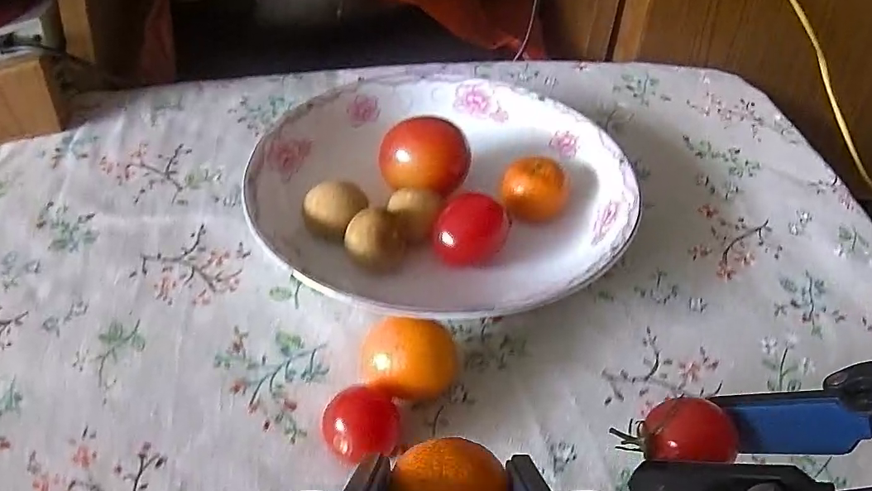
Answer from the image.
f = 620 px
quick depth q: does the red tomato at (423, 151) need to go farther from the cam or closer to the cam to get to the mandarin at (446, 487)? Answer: closer
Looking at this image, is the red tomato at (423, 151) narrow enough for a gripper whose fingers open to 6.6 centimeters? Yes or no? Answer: Yes
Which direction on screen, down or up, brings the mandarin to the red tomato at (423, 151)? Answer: up
